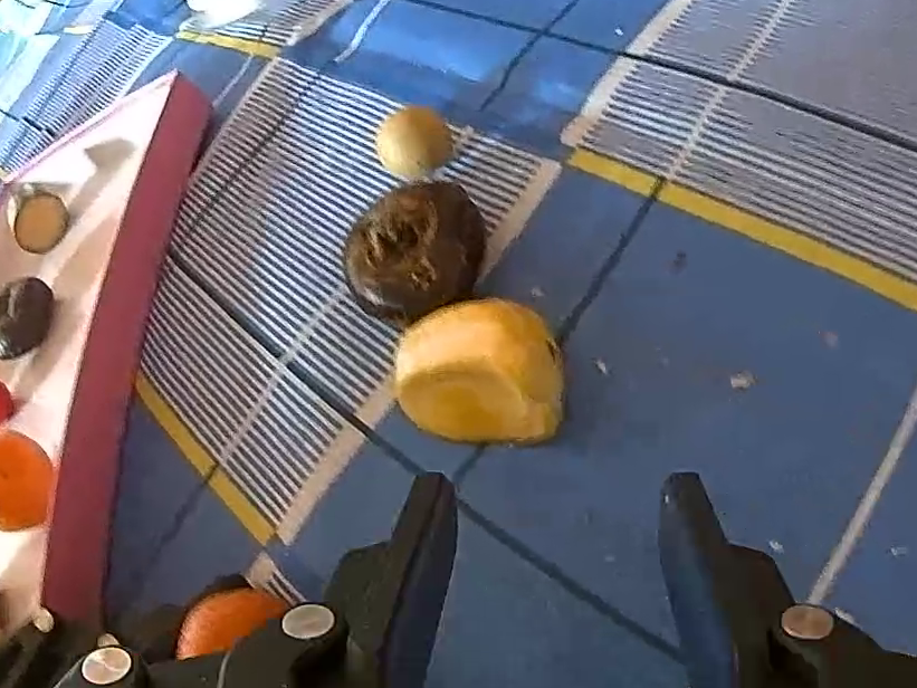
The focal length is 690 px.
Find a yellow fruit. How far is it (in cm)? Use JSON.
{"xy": [479, 372], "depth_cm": 16.8}
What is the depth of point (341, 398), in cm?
20.5
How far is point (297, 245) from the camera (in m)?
0.241
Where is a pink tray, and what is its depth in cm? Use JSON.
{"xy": [120, 170], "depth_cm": 32.2}
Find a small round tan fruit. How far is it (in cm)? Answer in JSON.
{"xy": [411, 140], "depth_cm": 22.3}
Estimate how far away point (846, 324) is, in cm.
16.8
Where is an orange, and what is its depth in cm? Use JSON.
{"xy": [8, 473], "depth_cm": 19.9}
